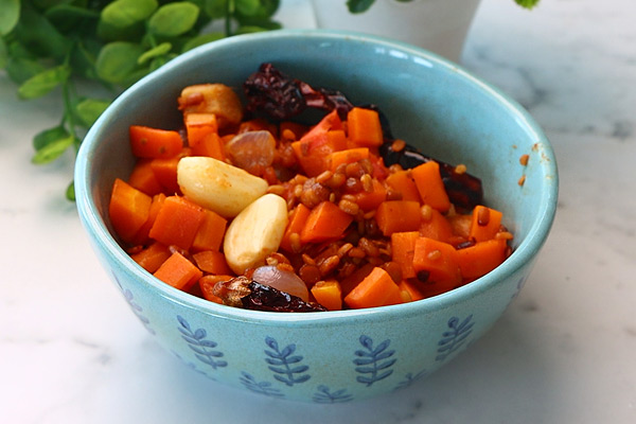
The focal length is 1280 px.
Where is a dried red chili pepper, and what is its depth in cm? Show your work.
Position in the image: (260, 297)
Opposite edges: (214, 287), (325, 310)
Size in the image = sqrt((325 - 214)^2 + (310 - 287)^2) = 113 px
Real size ≈ 3.1 cm
Depth = focal length * real size / size in the image = 1280 * 3.1 / 113 = 35.1 cm
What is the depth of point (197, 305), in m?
0.338
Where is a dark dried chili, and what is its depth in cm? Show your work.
Position in the image: (306, 96)
Opposite edges: (251, 75), (482, 194)
Size in the image = sqrt((482 - 251)^2 + (194 - 75)^2) = 260 px
Real size ≈ 8.6 cm
Depth = focal length * real size / size in the image = 1280 * 8.6 / 260 = 42.3 cm
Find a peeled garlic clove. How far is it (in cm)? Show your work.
Position in the image: (218, 184)
Opposite edges: (177, 172), (260, 196)
Size in the image = sqrt((260 - 177)^2 + (196 - 172)^2) = 86 px
Real size ≈ 2.6 cm
Depth = focal length * real size / size in the image = 1280 * 2.6 / 86 = 38.7 cm
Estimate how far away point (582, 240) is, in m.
0.436
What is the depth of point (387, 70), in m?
0.432
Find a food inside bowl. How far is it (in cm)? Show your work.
Position in the image: (300, 204)
Opposite edges: (116, 181), (510, 239)
Size in the image = sqrt((510 - 116)^2 + (239 - 181)^2) = 398 px
Real size ≈ 12.2 cm
Depth = focal length * real size / size in the image = 1280 * 12.2 / 398 = 39.2 cm
